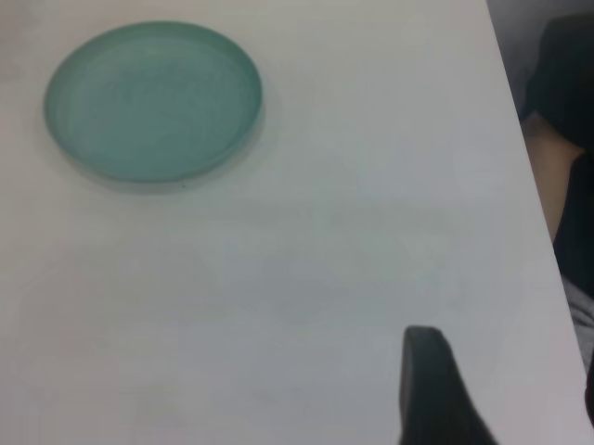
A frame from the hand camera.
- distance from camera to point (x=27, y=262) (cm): 47.1
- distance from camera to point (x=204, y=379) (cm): 42.9
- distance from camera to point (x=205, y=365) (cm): 43.4
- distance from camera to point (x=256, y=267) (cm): 47.8
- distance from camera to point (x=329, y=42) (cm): 62.1
